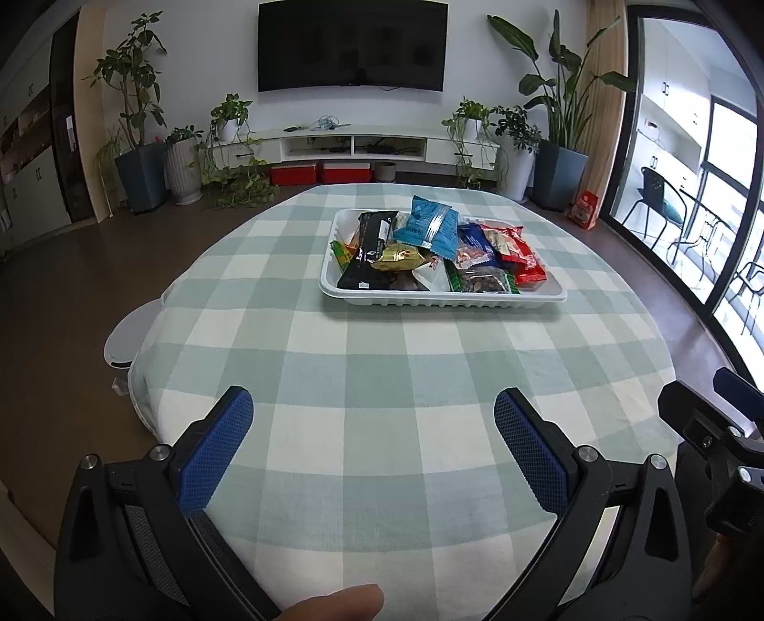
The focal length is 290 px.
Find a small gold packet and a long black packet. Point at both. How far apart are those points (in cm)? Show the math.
Small gold packet: pixel (399, 257), depth ≈ 27.8 cm
Long black packet: pixel (370, 253), depth ≈ 29.6 cm
Gap in the image plane ≈ 2.8 cm
Depth gap = 29.6 - 27.8 = 1.8 cm
Straight-line distance = √(gap in the image plane² + depth gap²) = √(2.8² + 1.8²) = 3.3 cm
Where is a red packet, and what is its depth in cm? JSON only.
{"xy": [518, 256], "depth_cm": 32.1}
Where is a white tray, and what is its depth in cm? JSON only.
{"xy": [444, 300], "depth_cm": 28.2}
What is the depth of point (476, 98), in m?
1.759
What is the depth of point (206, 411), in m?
0.193
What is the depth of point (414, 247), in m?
0.298
